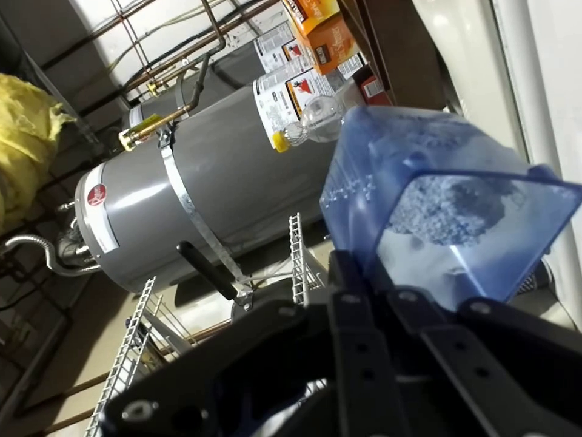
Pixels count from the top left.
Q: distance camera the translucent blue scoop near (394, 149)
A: approximately 14.2 cm
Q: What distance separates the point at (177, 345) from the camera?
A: approximately 100.0 cm
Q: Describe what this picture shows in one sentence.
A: A black gripper holds a translucent blue plastic scoop with some powdery material in it, in a utility area with a large grey tank, pipes, wire racks and some packages.
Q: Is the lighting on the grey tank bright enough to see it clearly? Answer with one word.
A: Yes
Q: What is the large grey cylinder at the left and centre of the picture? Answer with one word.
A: Tank
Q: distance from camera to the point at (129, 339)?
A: approximately 91.0 cm
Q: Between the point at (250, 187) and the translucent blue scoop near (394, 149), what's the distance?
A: approximately 112.5 cm
